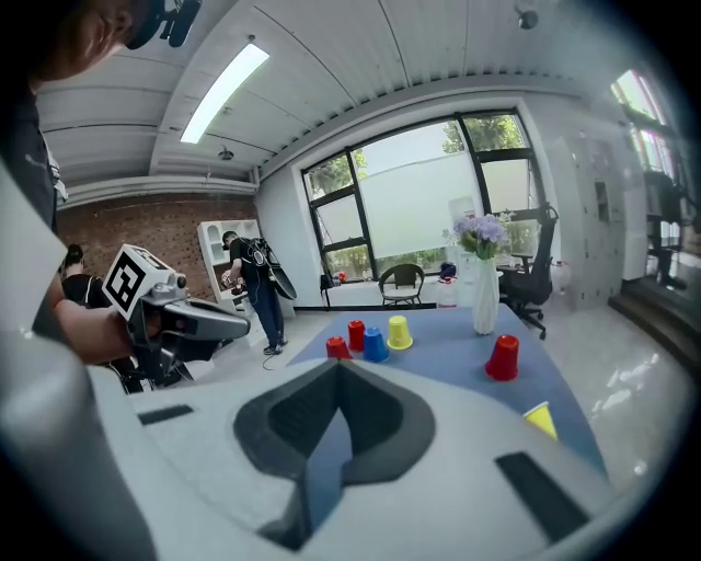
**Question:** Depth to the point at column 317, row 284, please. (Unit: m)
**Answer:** Estimated at 2.9 metres.

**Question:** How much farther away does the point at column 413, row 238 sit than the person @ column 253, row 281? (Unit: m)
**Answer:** Close to 0.5 metres.

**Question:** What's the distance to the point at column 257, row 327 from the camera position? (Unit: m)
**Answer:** Approximately 2.3 metres.

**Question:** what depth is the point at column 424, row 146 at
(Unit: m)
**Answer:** Looks like 1.8 metres.

